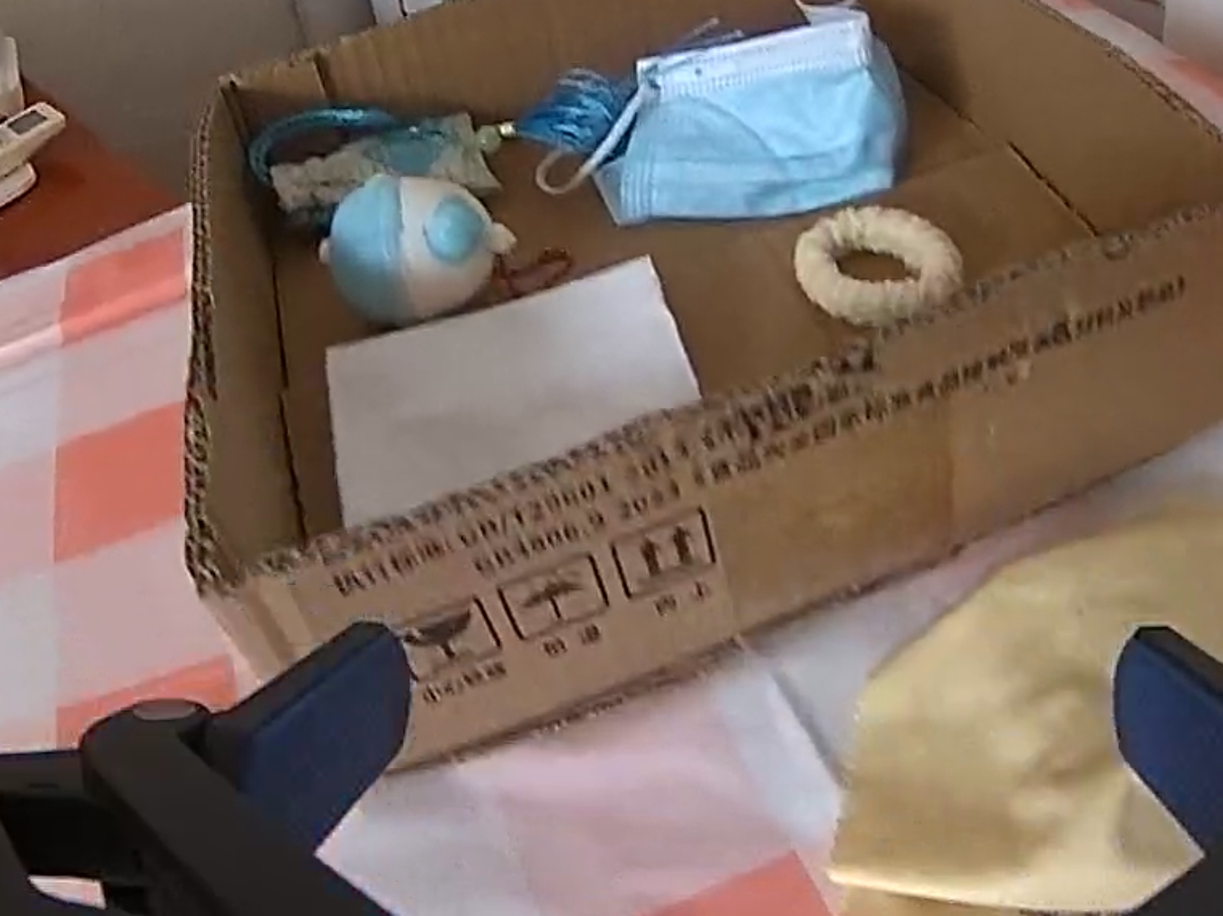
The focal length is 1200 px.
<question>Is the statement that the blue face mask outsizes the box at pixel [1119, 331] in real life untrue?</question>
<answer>Yes.</answer>
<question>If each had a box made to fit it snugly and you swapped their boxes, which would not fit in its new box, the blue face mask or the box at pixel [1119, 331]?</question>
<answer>The box.</answer>
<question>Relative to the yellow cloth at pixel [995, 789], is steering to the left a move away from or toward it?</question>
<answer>Away from.</answer>
